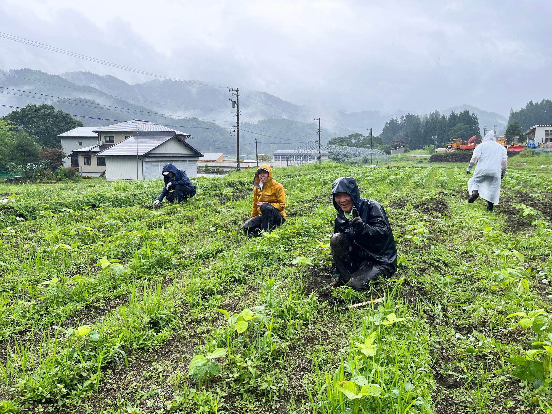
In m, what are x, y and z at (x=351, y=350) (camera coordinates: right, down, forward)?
(0.51, 0.97, 2.37)

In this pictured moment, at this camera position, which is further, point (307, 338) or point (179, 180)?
point (179, 180)

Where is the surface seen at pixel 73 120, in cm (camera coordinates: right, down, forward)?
(-2817, -1200, 4872)

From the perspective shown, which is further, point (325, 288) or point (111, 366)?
point (325, 288)

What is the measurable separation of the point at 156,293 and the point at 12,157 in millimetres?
39345

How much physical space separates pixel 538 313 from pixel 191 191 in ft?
24.3

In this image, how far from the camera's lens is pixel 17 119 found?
154 feet

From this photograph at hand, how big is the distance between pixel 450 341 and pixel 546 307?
1.06 m

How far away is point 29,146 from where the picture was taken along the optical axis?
34.8 m

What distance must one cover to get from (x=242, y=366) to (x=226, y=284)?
4.69 feet

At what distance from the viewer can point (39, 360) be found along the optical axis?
94.3 inches

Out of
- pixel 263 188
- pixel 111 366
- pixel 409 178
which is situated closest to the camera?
pixel 111 366

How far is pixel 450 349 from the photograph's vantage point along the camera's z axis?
256 cm

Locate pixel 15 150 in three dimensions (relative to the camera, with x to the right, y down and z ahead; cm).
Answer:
(-2515, -546, 3384)

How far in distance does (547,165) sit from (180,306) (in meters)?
31.5

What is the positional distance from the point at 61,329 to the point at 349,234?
264 cm

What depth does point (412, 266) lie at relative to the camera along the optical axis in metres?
4.13

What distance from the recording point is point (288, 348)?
263 centimetres

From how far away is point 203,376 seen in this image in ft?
7.21

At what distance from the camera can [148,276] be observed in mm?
3938

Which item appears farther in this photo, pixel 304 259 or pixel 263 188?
pixel 263 188

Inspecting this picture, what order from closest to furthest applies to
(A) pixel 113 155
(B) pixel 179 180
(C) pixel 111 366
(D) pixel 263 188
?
1. (C) pixel 111 366
2. (D) pixel 263 188
3. (B) pixel 179 180
4. (A) pixel 113 155

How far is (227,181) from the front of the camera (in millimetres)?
12844
